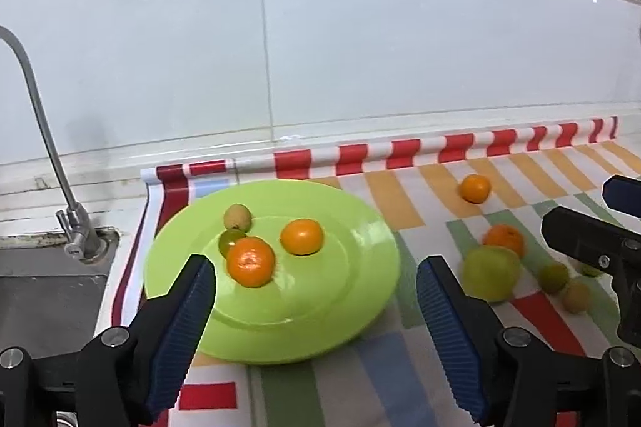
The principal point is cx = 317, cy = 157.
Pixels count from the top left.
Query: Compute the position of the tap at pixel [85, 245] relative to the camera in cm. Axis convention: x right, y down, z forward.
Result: (-24.5, 8.7, 35.1)
